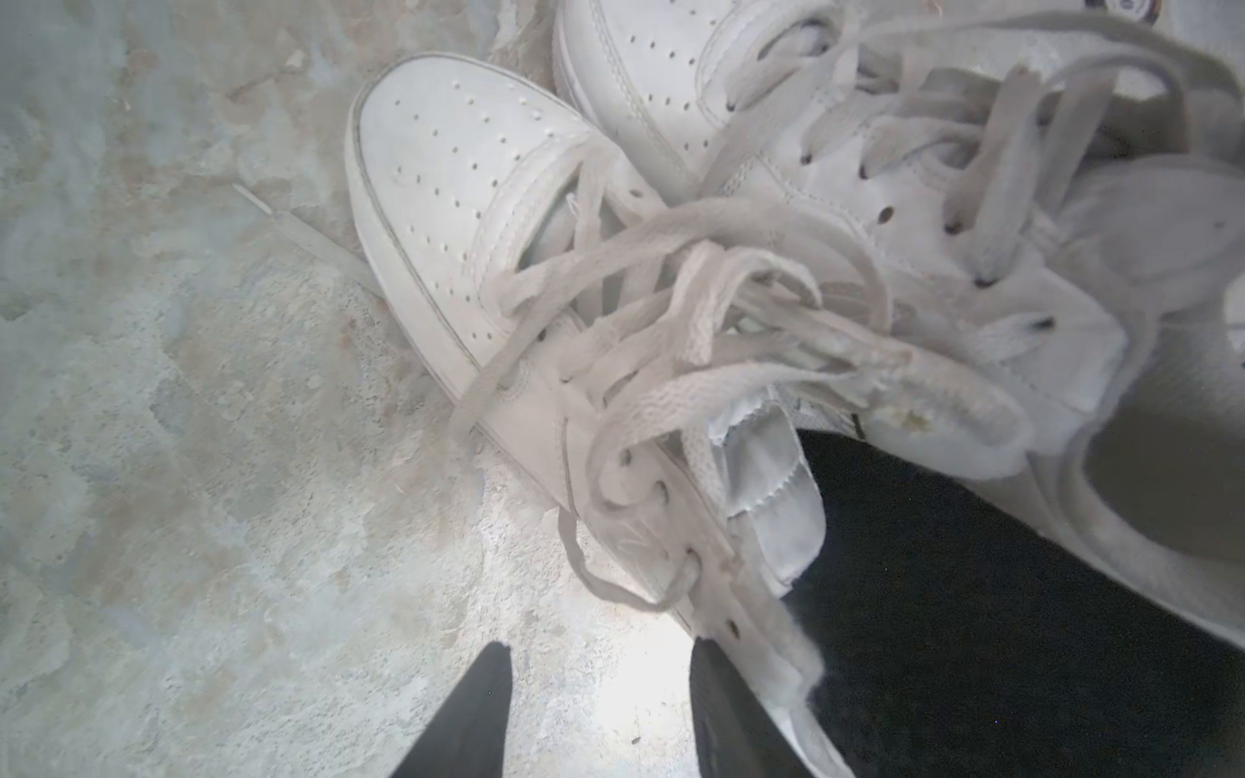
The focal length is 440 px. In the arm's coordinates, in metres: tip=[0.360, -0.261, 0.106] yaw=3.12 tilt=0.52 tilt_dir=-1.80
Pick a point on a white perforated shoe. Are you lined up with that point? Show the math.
White perforated shoe: pixel (459, 175)
Where the gripper would land: (581, 552)
Offset right in the picture: about -0.041 m
Offset up in the picture: about 0.121 m
Picture right, in the arm's axes = (cos(yaw), sin(yaw)) = (cos(3.12), sin(3.12)) = (-1.000, 0.022)
Picture up, in the arm's axes = (-sin(yaw), cos(yaw)) = (-0.022, -1.000)
Move = offset right * picture right + offset up * picture up = -0.041 * (-1.000, 0.022) + 0.121 * (-0.022, -1.000) = (0.038, -0.122) m
Goal = tip + move = (0.360, -0.261) + (0.038, -0.122) = (0.398, -0.383) m
Distance to move = sqrt(0.038^2 + (-0.122)^2) = 0.128 m
Lined up (within 0.02 m)? 0.128 >= 0.02, so no
